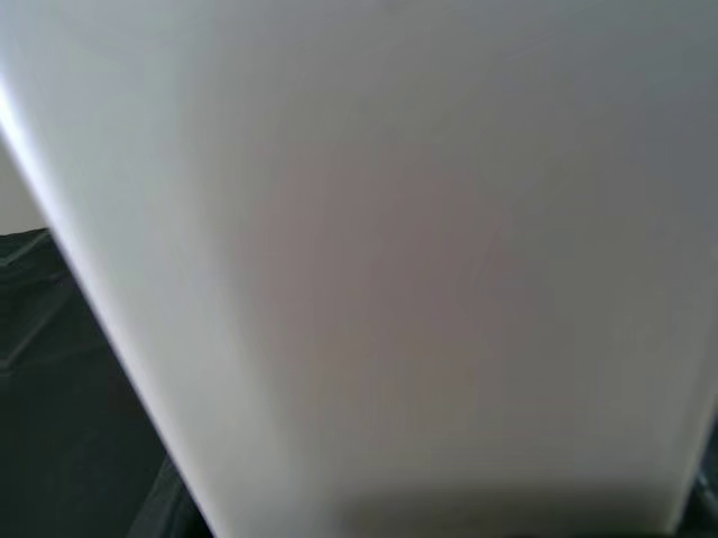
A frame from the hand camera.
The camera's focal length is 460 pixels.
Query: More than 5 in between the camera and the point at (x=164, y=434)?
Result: no
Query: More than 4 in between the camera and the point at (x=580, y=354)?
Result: no
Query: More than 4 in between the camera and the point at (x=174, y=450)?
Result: no
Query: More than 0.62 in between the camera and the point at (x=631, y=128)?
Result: yes
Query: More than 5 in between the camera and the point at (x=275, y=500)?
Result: no
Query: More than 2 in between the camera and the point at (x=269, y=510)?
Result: yes
